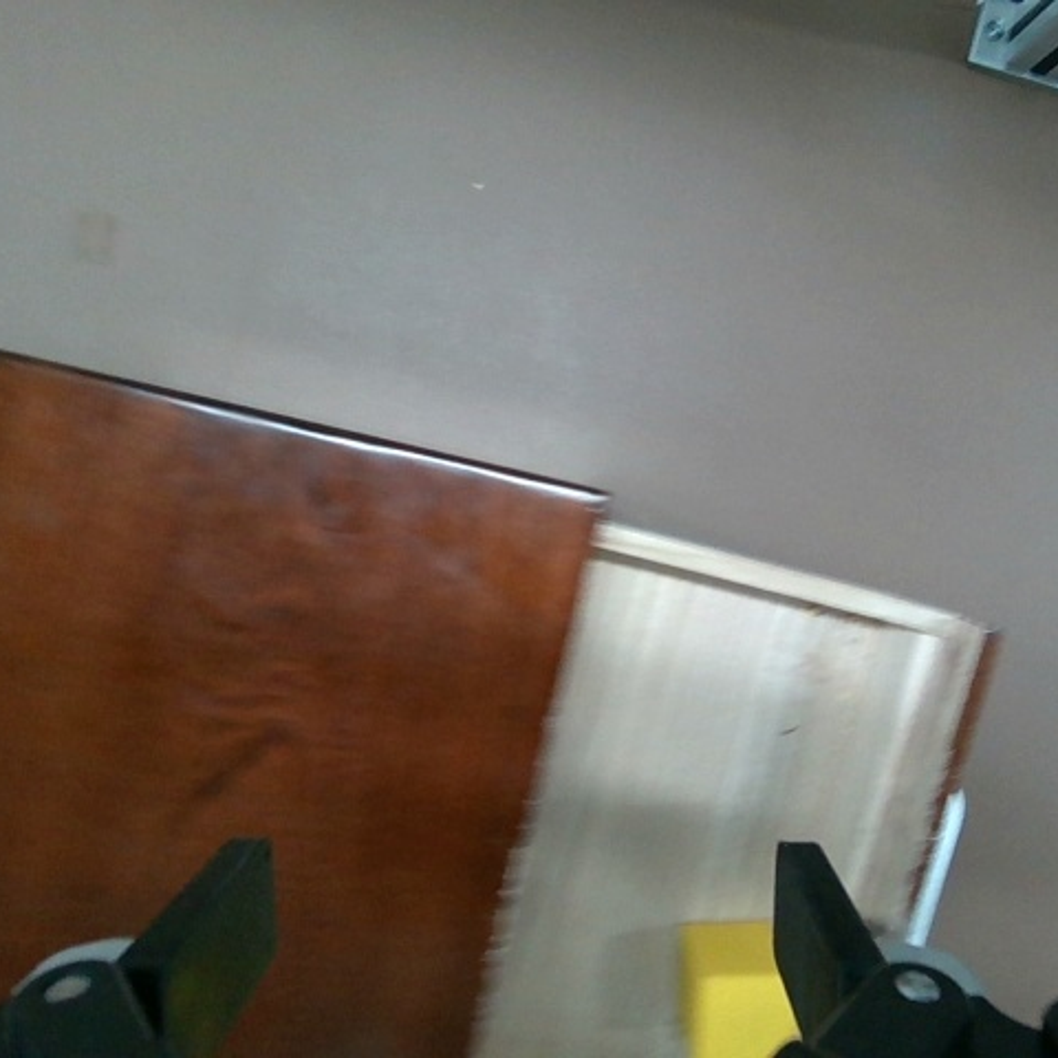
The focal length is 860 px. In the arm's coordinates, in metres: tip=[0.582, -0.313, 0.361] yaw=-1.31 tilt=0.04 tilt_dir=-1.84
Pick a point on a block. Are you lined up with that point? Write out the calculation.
Block: at (739, 992)
Where the gripper would land: (537, 657)
Error right in the picture ≈ 0.090 m
Error up in the picture ≈ -0.176 m
Picture right, in the arm's axes = (cos(yaw), sin(yaw)) = (cos(-1.31), sin(-1.31)) = (0.258, -0.966)
Picture up, in the arm's axes = (-sin(yaw), cos(yaw)) = (0.966, 0.258)
Move = error right × picture right + error up × picture up = 0.090 × (0.258, -0.966) + (-0.176) × (0.966, 0.258) = (-0.147, -0.132) m
Target = tip + move = (0.582, -0.313) + (-0.147, -0.132) = (0.435, -0.445) m
Length of the move = √((-0.147)² + (-0.132)²) = 0.198 m
Lined up (within 0.02 m)? 0.198 ≥ 0.02, so no
